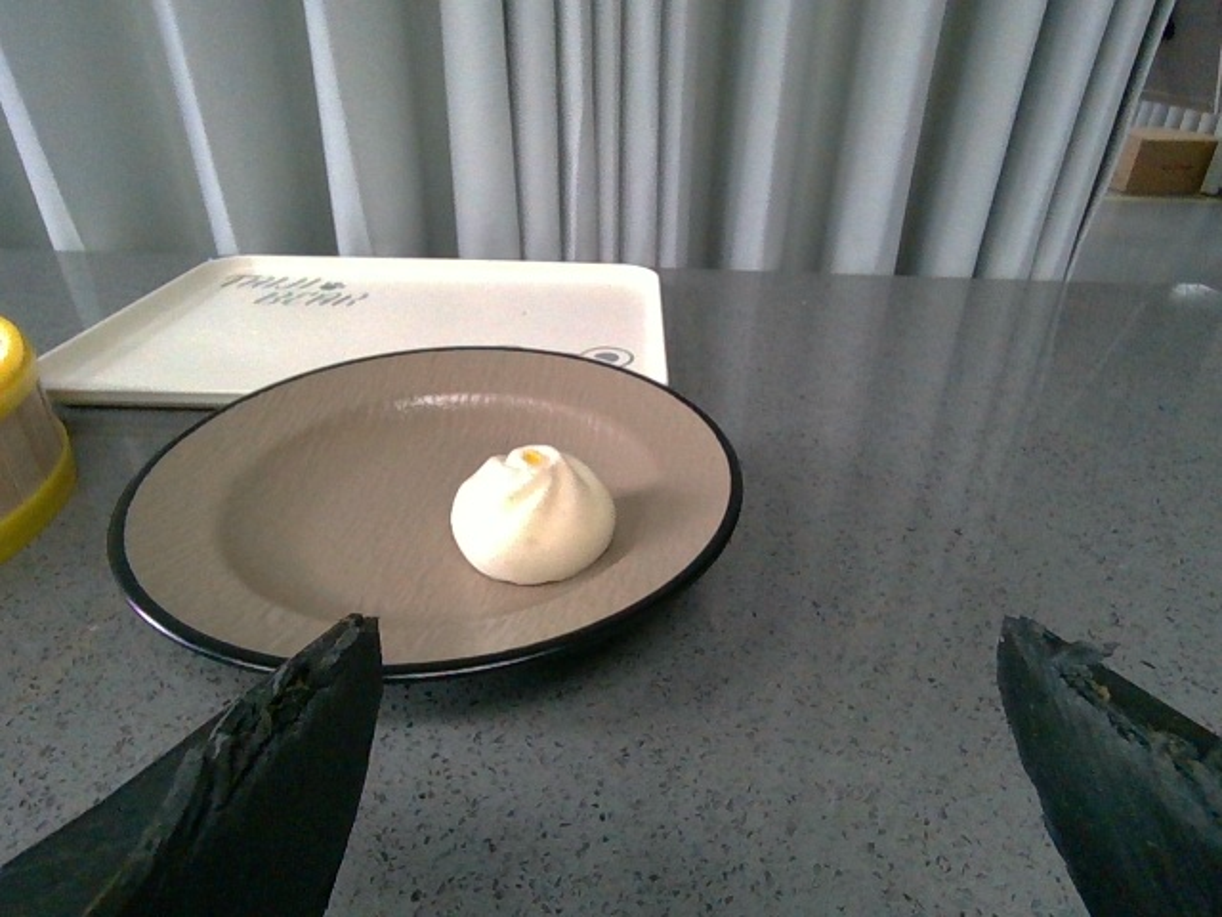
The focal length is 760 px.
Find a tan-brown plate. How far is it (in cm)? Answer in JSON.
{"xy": [294, 514], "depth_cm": 29.9}
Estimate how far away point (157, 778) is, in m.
0.068
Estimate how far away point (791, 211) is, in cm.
70.0
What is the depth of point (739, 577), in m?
0.311
